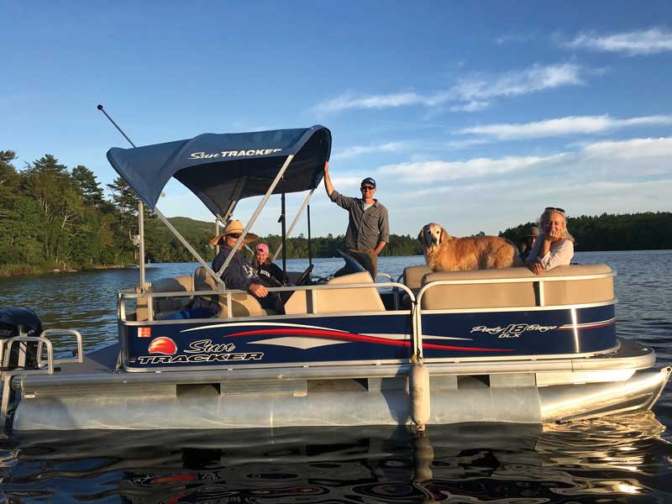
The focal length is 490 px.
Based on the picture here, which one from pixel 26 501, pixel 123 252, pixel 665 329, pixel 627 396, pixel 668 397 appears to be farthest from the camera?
pixel 123 252

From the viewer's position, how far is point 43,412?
15.9ft

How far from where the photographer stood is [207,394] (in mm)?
4961

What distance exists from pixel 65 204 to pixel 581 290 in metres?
69.5

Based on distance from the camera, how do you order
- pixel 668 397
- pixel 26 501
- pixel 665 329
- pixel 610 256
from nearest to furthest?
1. pixel 26 501
2. pixel 668 397
3. pixel 665 329
4. pixel 610 256

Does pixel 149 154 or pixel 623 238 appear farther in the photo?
pixel 623 238

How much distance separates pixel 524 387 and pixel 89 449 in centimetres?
423

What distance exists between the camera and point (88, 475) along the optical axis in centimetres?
423

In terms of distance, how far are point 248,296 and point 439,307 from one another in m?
1.95

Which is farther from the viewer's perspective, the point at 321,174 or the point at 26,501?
the point at 321,174

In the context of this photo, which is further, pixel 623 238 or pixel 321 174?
pixel 623 238

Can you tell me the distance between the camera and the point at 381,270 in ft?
121

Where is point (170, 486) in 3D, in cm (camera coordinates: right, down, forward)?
(-136, 193, 401)

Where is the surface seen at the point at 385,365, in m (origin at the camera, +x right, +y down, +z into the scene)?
(0.47, 1.10, 4.71)

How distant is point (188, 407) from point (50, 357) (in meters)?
1.51

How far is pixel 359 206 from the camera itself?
6383 mm

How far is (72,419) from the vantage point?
4.81 m

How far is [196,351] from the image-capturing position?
190 inches

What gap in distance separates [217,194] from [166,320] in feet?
8.61

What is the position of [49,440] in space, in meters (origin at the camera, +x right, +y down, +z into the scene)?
(-2.85, 1.87, 4.85)

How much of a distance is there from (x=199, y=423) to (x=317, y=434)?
3.83 ft

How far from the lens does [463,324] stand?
470 centimetres

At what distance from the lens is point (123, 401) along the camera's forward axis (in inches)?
192
